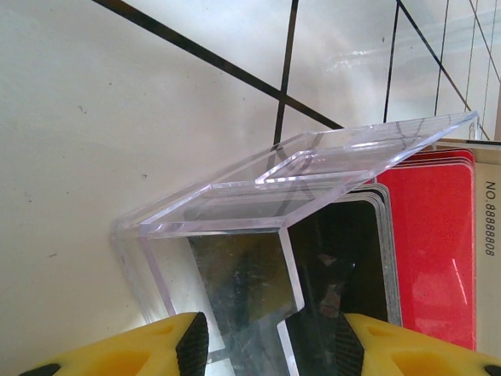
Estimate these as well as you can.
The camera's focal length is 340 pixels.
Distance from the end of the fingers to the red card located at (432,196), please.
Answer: 2.4 in
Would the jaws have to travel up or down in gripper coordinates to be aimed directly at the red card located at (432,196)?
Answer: up
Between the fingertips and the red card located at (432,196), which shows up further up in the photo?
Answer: the red card located at (432,196)
